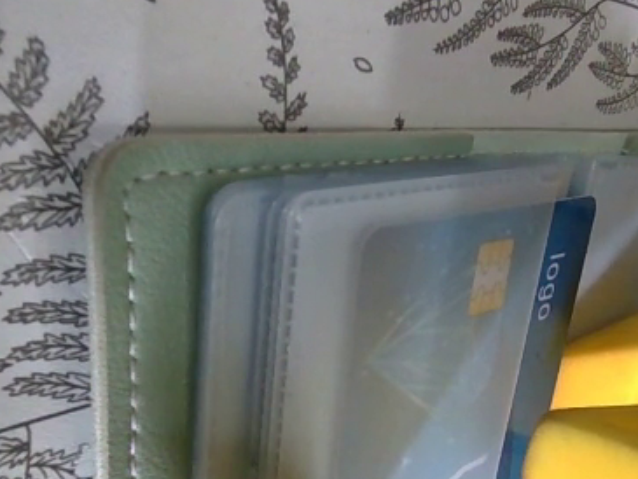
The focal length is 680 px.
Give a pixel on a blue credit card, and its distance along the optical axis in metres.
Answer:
[551,310], 0.120 metres

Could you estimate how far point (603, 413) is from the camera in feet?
0.34

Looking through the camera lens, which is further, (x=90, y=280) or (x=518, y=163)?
(x=518, y=163)

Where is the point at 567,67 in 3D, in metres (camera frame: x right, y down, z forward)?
(0.041, -0.028, 0.116)

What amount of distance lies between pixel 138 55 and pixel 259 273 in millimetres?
27

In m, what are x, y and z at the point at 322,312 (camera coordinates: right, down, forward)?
(0.000, 0.009, 0.085)

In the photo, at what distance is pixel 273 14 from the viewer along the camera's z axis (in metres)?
0.08

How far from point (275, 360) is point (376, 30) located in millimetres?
43

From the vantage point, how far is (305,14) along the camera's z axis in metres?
0.08

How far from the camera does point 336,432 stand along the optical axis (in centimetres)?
9.1

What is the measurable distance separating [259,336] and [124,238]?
2.1cm

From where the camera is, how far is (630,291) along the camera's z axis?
0.15 m

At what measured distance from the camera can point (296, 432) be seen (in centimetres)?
8.6

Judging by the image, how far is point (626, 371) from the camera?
0.13 metres

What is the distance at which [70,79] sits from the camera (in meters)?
0.07

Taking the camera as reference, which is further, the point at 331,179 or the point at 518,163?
the point at 518,163

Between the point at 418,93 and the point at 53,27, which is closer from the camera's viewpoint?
the point at 53,27
